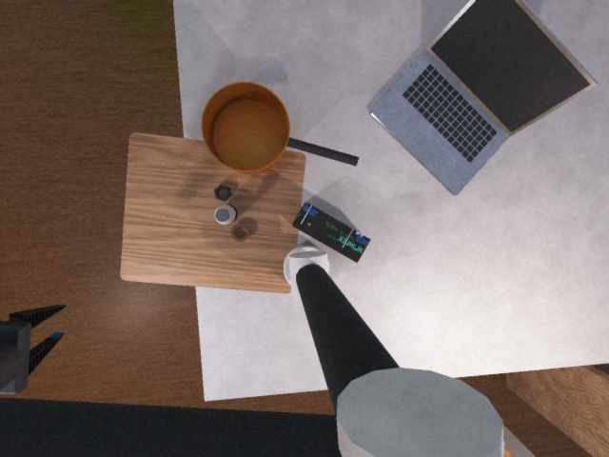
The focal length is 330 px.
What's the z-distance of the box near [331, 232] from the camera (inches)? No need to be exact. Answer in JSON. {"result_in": 32}
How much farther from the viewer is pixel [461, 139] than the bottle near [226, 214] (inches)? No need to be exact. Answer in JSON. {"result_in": 6}
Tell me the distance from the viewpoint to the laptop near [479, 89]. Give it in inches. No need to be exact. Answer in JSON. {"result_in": 34}
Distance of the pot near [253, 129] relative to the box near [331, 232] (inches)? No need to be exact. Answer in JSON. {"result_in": 13}
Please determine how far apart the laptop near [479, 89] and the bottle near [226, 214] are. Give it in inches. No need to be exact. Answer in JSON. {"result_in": 29}
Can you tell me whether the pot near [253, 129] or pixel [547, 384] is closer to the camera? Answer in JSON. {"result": "pot near [253, 129]"}
